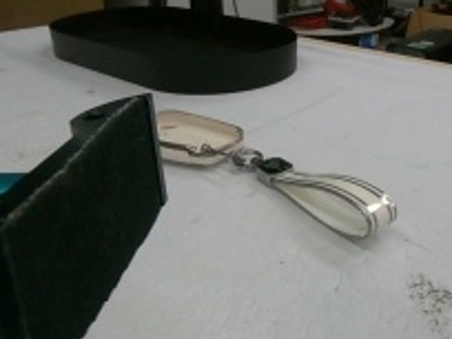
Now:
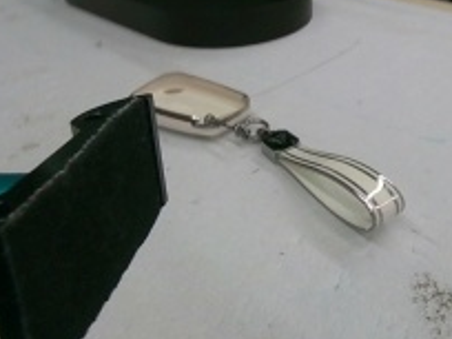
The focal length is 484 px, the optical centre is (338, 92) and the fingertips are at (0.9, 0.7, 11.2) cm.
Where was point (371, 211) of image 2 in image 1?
[367, 216]
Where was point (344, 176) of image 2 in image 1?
[339, 190]
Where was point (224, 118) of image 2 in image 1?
[220, 148]
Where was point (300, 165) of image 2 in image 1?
[296, 184]
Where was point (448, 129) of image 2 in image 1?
[432, 157]
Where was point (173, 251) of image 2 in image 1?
[176, 263]
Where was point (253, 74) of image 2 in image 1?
[244, 115]
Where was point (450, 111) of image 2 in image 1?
[433, 143]
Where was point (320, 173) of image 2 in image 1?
[315, 191]
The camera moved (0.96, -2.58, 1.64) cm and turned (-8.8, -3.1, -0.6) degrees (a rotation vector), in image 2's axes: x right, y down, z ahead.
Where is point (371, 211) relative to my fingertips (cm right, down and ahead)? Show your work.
In image 1: (367, 216)
Lens distortion: small
With the camera's turn undone = (367, 216) rotated by (8.8, 3.1, 0.6) degrees = (391, 140)
Disparity in y = 140 − 211 = -71 px
Pixels from centre = 140 − 92 = 48 px
Depth = (focal length × move down − pixels from centre × move ahead) ÷ disparity = (484 × (-2.58) − 48 × 1.64) ÷ (-71) = (-1248.72 − 78.72) ÷ (-71) = -1327.44 ÷ (-71) = 18.7 cm
Right of the camera = (x − centre x) × depth ÷ focal length = (371 − 338) × 18.7 ÷ 484 = 1.3 cm
Down from the camera = (y − centre y) × depth ÷ focal length = (211 − 92) × 18.7 ÷ 484 = 4.6 cm
Offset = (right, down, depth) − fingertips = (1.3, 4.6, 18.7) − (0.9, 0.7, 11.2) = (0.4, 3.9, 7.5) cm
Between the fingers? no
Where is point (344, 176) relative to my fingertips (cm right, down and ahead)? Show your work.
In image 1: (339, 190)
Lens distortion: small
With the camera's turn undone = (339, 190) rotated by (8.8, 3.1, 0.6) degrees = (364, 115)
Disparity in y = 115 − 176 = -61 px
Pixels from centre = 115 − 92 = 23 px
Depth = (focal length × move down − pixels from centre × move ahead) ÷ disparity = (484 × (-2.58) − 23 × 1.64) ÷ (-61) = (-1248.72 − 37.72) ÷ (-61) = -1286.44 ÷ (-61) = 21.1 cm
Right of the camera = (x − centre x) × depth ÷ focal length = (344 − 338) × 21.1 ÷ 484 = 0.3 cm
Down from the camera = (y − centre y) × depth ÷ focal length = (176 − 92) × 21.1 ÷ 484 = 3.7 cm
Offset = (right, down, depth) − fingertips = (0.3, 3.7, 21.1) − (0.9, 0.7, 11.2) = (-0.6, 3.0, 9.9) cm
Between the fingers? no
